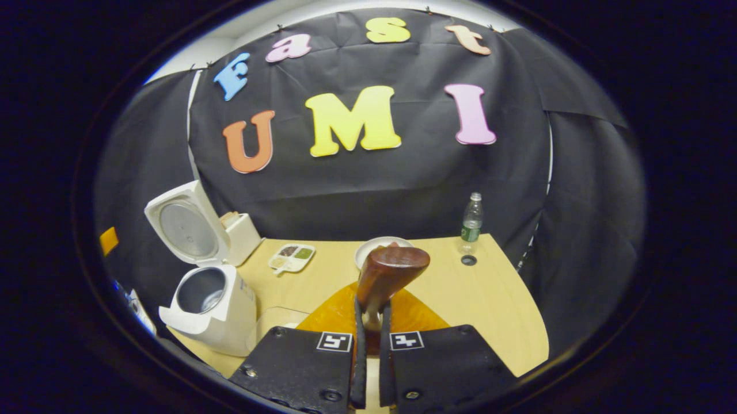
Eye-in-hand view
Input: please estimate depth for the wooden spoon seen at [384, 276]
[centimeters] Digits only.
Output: 7.4
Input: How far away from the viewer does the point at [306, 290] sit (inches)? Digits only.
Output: 18.6
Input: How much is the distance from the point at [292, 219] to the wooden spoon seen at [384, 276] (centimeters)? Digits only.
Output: 80.4
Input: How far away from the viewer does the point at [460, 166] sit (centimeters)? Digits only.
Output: 64.2
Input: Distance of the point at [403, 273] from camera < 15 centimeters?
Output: yep
